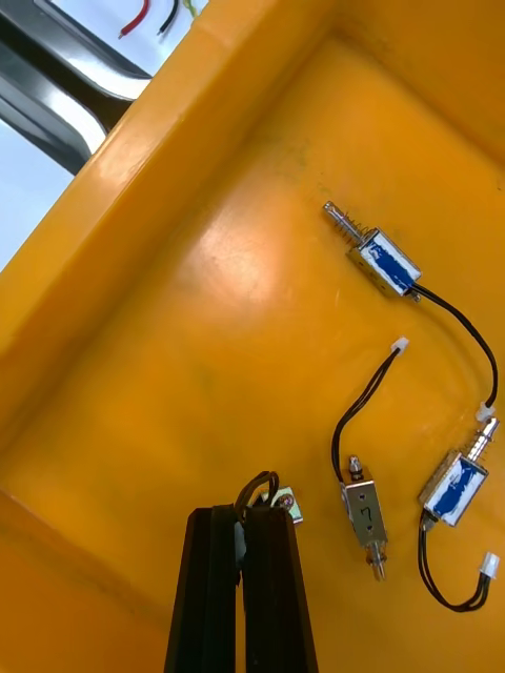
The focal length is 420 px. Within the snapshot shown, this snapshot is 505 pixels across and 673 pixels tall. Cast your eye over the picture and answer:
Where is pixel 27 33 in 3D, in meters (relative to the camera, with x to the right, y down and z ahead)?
(-0.083, -0.114, 0.159)

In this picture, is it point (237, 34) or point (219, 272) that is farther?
point (219, 272)

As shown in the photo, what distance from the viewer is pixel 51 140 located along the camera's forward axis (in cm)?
18.3

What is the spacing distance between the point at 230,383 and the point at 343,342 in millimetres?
56

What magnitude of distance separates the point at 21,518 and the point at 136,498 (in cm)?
5.2

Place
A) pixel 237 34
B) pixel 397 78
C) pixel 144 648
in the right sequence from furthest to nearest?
pixel 397 78
pixel 144 648
pixel 237 34

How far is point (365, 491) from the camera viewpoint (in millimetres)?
181

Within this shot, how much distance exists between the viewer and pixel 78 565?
7.32 inches

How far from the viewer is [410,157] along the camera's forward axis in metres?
0.195

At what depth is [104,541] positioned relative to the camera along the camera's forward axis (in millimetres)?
194

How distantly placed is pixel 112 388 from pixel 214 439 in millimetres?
53

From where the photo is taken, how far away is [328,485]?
0.197 meters

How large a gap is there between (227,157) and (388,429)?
0.148 metres

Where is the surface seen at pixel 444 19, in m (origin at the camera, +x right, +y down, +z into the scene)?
(0.079, -0.119, 0.159)

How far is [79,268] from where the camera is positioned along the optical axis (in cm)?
13.4

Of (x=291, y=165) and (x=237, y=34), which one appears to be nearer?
(x=237, y=34)

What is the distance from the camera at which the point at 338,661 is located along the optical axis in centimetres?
19.9

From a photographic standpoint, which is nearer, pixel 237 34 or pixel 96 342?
pixel 237 34

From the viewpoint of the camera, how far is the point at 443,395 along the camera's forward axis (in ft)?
0.648

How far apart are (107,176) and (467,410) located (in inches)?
7.39

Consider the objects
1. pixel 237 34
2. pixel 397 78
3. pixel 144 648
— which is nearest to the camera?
pixel 237 34

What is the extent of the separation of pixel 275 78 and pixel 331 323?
4.31 inches

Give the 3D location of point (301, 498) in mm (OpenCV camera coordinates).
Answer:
(28, 82, 197)
